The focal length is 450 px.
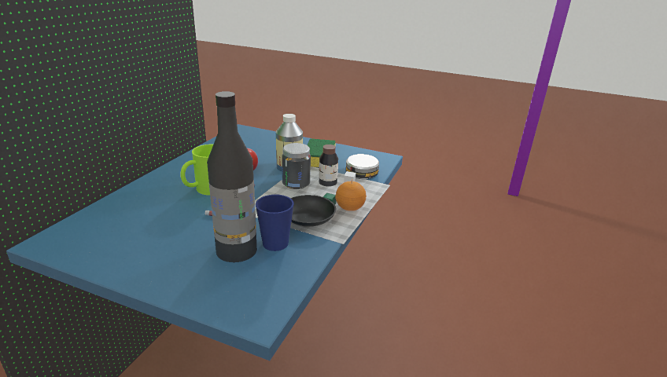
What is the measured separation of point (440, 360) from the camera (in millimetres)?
1488

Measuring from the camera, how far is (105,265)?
0.79 metres

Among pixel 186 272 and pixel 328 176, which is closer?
pixel 186 272

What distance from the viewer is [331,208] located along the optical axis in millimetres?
959

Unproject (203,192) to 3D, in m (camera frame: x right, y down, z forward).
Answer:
(-0.298, 0.008, 1.025)

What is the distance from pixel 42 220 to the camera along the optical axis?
102.8cm

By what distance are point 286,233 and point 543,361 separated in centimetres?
114.6

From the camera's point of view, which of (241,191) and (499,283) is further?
(499,283)

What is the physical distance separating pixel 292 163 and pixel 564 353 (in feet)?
3.93

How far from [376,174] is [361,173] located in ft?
0.15

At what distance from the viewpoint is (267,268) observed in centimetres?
80.2

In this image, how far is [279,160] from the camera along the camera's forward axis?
1139 mm

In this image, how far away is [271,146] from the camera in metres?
1.29

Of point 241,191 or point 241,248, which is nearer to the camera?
point 241,191

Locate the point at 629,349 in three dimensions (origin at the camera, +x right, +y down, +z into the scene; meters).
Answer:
(1.034, 0.564, 1.562)

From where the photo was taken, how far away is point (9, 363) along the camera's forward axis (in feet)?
3.36

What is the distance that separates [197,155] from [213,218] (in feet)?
0.98

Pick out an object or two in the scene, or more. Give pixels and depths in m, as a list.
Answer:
- bottle (328, 166): 1.063 m
- cup (274, 222): 0.808 m
- bowl (311, 210): 0.975 m
- jar (296, 166): 1.033 m
